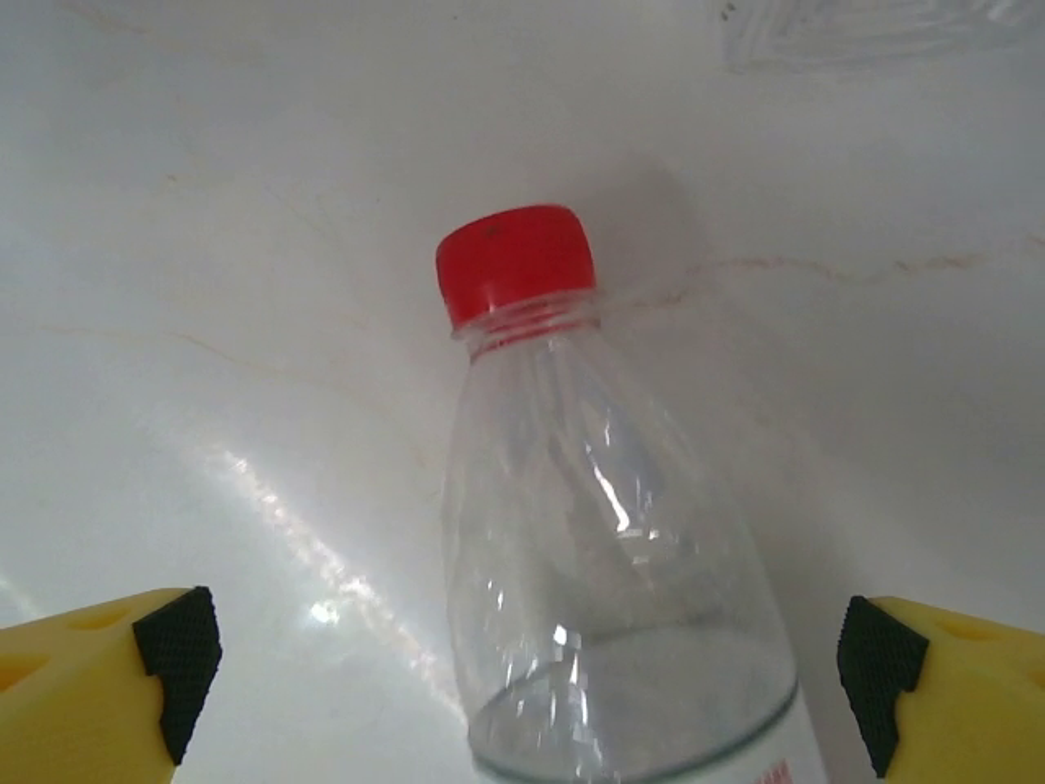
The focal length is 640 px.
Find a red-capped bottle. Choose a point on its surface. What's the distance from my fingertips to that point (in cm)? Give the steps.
Where the fingertips would meet: pixel (528, 621), depth ~ 9.4 cm
Red-capped bottle: pixel (614, 556), depth ~ 15.8 cm
Ahead = object depth - fingertip depth = 15.8 - 9.4 = 6.4 cm
Right of the fingertips ~ 2.2 cm
Down from the fingertips ~ 0.7 cm
Total distance = sqrt(ahead**2 + right**2 + down**2) = sqrt(6.4**2 + 2.2**2 + 0.7**2) = 6.8 cm
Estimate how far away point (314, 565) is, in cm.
17.6
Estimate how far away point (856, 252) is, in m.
0.149
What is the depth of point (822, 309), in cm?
15.1
